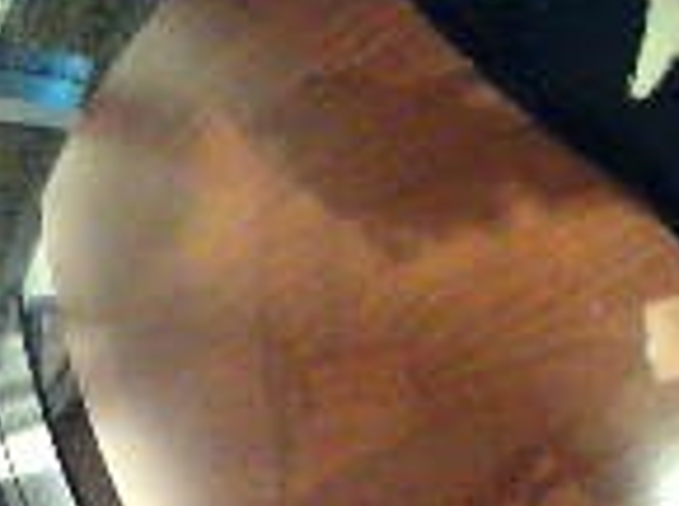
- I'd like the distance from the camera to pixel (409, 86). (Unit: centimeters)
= 21.3
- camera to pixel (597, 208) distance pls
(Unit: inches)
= 6.2
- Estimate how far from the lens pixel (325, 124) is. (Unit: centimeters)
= 23.7
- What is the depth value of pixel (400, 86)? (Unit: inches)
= 8.5
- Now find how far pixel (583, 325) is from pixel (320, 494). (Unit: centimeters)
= 19.8
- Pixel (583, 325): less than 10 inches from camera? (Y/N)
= Y.
